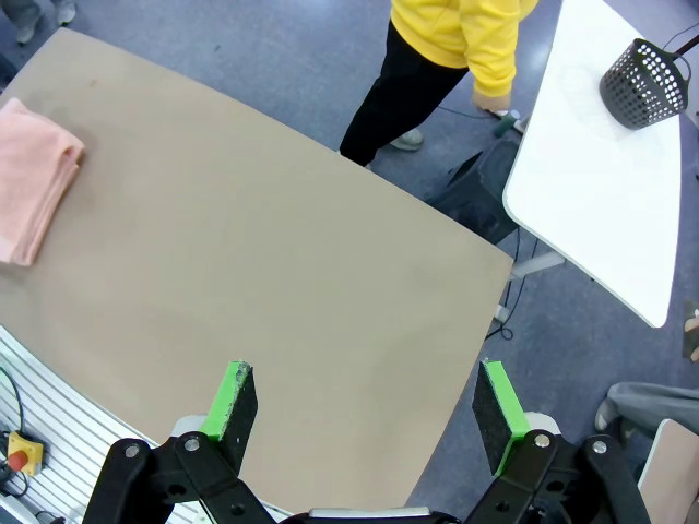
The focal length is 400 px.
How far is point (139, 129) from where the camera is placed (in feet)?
2.104

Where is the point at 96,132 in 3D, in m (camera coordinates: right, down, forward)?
(-0.494, -0.265, 0.624)

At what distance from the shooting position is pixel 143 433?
55.2 centimetres

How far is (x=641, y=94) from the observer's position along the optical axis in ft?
2.473

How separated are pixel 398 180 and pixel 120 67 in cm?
126.1

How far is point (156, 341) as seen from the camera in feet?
1.923

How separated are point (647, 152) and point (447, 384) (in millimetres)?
939

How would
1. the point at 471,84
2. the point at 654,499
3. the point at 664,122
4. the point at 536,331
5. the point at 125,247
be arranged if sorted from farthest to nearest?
the point at 471,84
the point at 536,331
the point at 664,122
the point at 654,499
the point at 125,247

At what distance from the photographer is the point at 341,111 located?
66.12 inches

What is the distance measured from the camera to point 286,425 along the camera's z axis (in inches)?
23.65

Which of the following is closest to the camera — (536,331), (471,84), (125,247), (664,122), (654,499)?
(125,247)

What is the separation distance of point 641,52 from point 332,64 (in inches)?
54.25

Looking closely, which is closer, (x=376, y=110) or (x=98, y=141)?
(x=98, y=141)

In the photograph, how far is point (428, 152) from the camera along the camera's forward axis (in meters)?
1.763

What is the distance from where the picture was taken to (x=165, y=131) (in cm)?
65.0

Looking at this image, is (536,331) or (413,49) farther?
(536,331)

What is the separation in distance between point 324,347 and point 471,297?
281 millimetres

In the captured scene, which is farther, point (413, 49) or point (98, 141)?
point (413, 49)

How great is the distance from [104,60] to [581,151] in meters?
1.136

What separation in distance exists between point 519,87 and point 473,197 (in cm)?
108.1

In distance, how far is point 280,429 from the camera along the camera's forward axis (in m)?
0.597

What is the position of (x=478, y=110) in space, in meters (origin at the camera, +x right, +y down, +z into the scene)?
(0.664, -0.822, 1.866)

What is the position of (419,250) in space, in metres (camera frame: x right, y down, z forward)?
(0.123, -0.033, 0.697)
